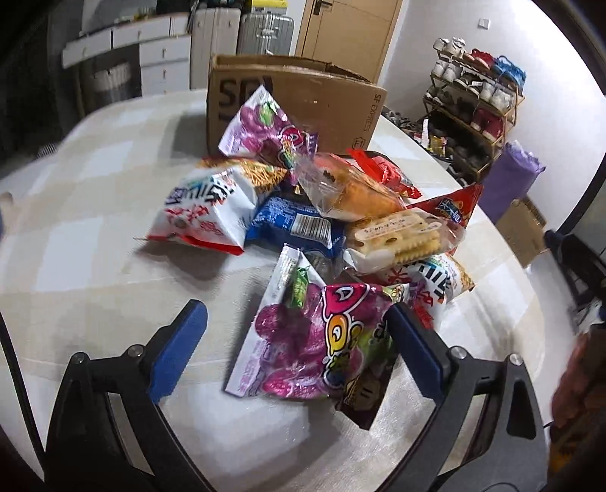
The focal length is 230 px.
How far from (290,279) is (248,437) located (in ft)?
0.328

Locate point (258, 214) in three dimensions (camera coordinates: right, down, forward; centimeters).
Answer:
(-3.3, -1.9, 16.7)

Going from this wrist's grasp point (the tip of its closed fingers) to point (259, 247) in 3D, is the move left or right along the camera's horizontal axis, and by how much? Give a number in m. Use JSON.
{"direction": "left", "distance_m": 0.035}

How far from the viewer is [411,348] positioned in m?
0.079

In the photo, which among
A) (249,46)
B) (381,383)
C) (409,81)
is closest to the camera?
(381,383)

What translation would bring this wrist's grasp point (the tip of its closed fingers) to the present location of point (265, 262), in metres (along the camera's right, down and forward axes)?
(-0.029, -0.018, 0.045)

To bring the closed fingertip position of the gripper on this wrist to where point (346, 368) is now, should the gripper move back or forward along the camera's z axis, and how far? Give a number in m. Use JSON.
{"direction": "back", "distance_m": 0.025}

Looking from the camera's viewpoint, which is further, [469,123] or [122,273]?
[469,123]

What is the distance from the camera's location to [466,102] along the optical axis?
4.590 feet

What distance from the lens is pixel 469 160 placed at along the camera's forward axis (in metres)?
1.493

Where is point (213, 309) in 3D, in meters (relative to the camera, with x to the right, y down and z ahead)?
(-0.061, 0.046, 0.144)

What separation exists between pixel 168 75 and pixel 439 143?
1860 millimetres

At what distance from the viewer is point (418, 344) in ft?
0.243

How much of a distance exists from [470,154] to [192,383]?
218.5 centimetres

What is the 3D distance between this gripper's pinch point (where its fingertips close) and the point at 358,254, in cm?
4.3

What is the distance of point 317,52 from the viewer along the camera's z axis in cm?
190.0

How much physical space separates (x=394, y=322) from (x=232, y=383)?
0.095m

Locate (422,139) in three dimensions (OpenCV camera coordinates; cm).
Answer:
(66.2, -56.9, 110.0)

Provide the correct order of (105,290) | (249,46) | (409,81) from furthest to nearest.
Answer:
(409,81) > (249,46) > (105,290)

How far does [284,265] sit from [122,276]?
131 mm

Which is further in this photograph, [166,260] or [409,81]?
[409,81]

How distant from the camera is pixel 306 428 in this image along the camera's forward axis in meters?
0.105

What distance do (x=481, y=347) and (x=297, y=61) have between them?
43.8cm

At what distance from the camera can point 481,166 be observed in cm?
141.6

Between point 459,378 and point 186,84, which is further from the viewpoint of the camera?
point 186,84

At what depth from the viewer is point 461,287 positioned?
13.6 cm

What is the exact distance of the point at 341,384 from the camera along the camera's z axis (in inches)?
4.13
